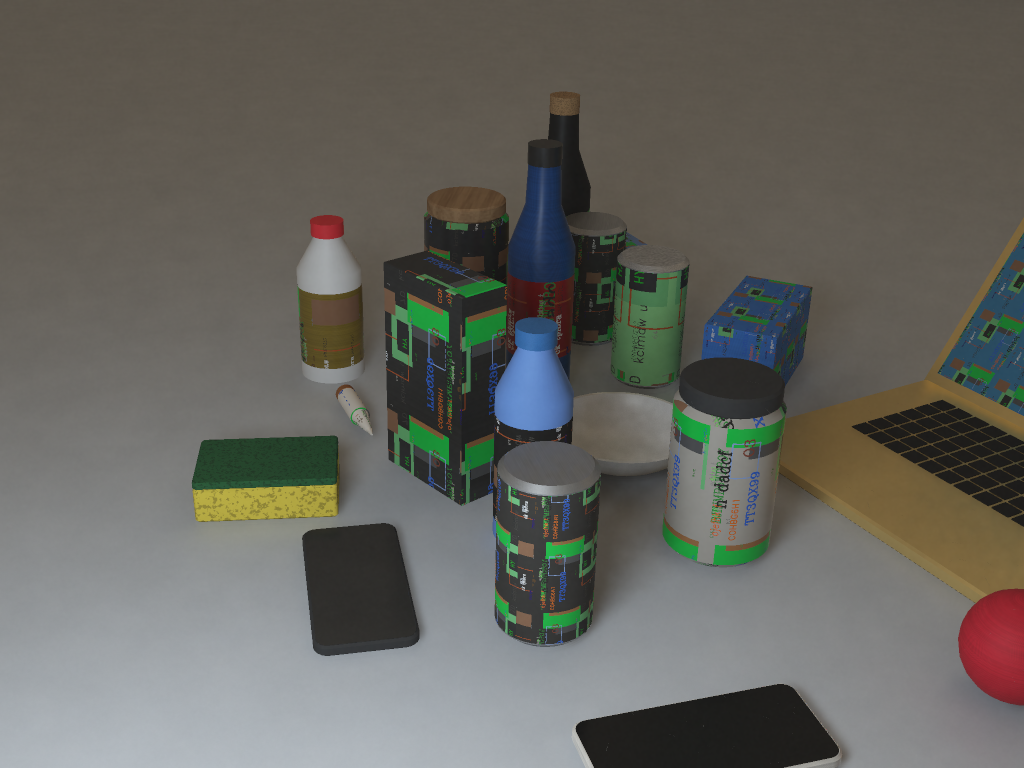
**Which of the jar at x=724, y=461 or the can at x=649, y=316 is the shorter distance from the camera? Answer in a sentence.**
It looks like the jar is nearer.

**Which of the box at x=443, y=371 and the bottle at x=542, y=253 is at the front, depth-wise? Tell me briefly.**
Should be the box.

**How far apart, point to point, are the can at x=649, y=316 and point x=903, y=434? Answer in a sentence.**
I'd say 24.4cm.

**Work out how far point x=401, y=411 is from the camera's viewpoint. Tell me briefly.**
100.1cm.

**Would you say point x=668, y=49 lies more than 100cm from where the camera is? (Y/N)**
Y.

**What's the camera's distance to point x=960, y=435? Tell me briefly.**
Looks like 107.1cm.

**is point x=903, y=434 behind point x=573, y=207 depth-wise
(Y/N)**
N.

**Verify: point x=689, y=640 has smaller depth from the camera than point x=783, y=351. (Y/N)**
Y.

